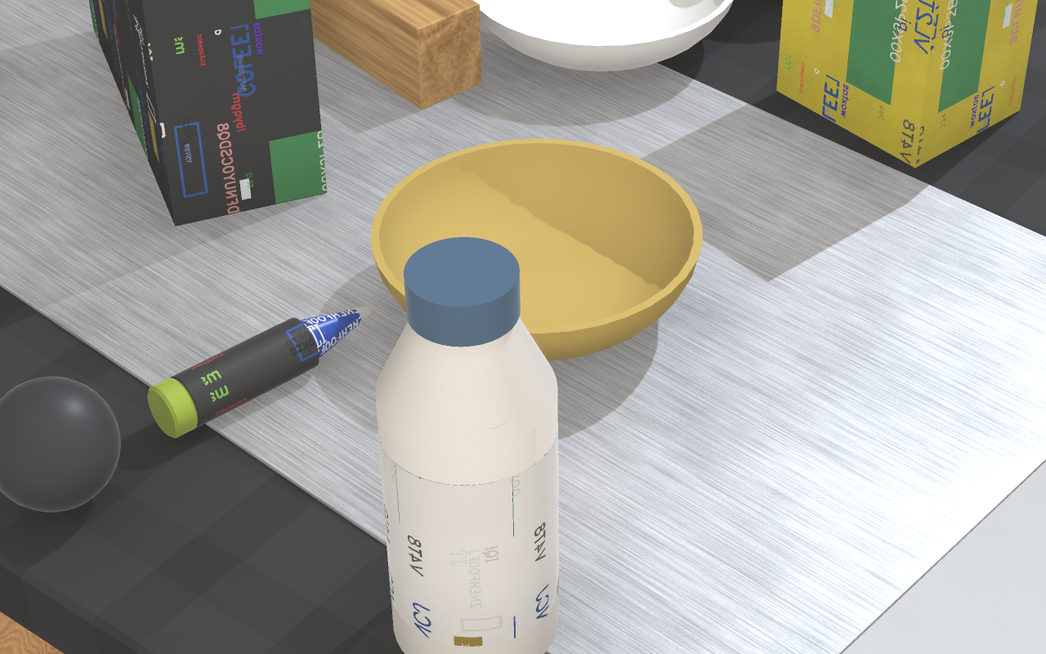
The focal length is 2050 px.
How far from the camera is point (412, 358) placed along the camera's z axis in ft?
1.757

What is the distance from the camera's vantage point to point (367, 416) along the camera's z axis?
26.88 inches

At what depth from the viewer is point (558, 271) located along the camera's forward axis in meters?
0.737

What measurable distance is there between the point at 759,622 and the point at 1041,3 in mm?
397

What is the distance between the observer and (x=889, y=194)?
0.779 meters

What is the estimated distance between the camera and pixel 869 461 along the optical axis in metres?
0.662

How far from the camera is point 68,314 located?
0.728m

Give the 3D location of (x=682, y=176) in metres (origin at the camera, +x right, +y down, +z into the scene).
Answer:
(0.062, -0.058, 0.791)

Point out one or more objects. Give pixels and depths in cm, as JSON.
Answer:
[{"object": "bowl", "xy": [558, 231], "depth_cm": 75.2}, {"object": "bottle", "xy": [469, 460], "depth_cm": 53.8}]

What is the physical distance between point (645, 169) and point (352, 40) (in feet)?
0.564

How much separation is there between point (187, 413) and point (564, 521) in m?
0.128

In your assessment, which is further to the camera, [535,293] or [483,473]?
[535,293]

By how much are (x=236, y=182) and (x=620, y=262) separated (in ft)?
0.486

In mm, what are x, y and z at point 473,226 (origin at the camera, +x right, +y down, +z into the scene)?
(-18, -37, 750)

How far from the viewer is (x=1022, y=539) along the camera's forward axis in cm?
195.5

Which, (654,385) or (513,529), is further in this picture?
(654,385)

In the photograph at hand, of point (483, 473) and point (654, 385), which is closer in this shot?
point (483, 473)

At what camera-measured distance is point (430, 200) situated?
0.742 metres
